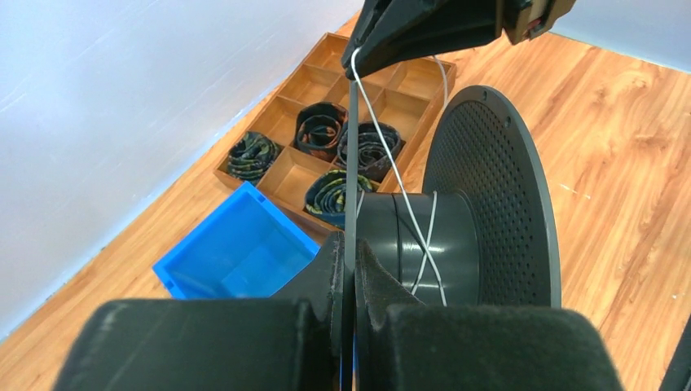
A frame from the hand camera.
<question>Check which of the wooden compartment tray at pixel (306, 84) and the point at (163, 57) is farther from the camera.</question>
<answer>The wooden compartment tray at pixel (306, 84) sits farther back.</answer>
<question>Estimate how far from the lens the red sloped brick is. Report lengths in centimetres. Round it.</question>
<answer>I can't find the red sloped brick in this picture.</answer>
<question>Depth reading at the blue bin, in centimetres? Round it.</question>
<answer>Roughly 48 cm.</answer>
